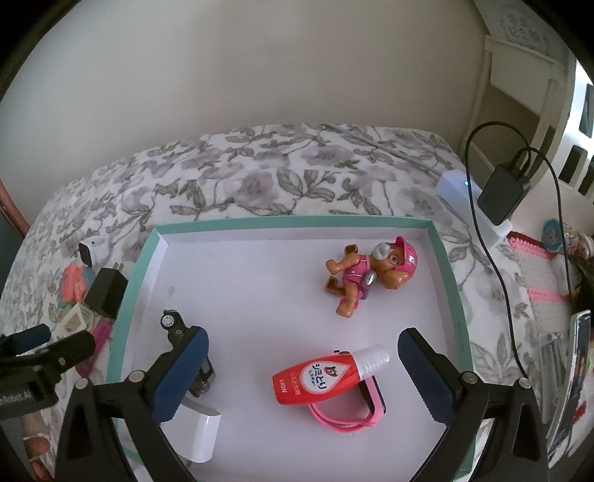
**Question:** How far does pixel 129,333 lie from the point of view of this shot?
A. 8.8 cm B. 4.7 cm C. 16.4 cm
**Answer:** C. 16.4 cm

**Question:** Depth of pixel 107,313 from the viewer?
A. 25.0 cm B. 17.5 cm C. 12.3 cm
**Answer:** B. 17.5 cm

**Question:** What depth does the camera see pixel 228,135 at?
A. 23.6 cm B. 37.7 cm
**Answer:** B. 37.7 cm

**Question:** Does pixel 183,202 lie beyond 20 cm of the camera?
A. No B. Yes
**Answer:** B. Yes

